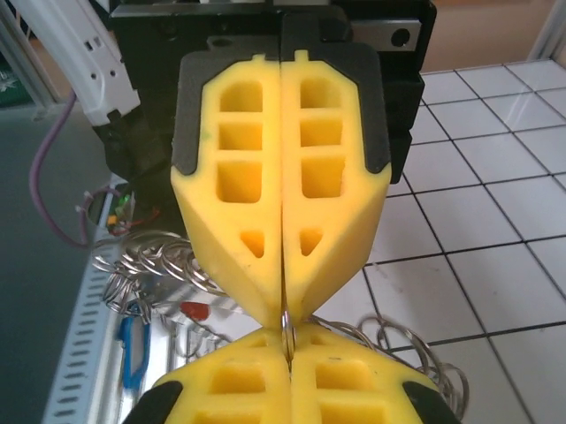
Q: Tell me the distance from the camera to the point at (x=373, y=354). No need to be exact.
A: About 72 mm
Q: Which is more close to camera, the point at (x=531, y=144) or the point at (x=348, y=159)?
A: The point at (x=348, y=159)
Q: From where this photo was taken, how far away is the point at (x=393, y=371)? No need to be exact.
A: About 66 mm
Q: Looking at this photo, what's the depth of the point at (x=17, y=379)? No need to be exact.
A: About 342 mm
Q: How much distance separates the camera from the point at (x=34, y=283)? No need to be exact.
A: About 411 mm
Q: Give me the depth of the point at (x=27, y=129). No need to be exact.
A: About 621 mm
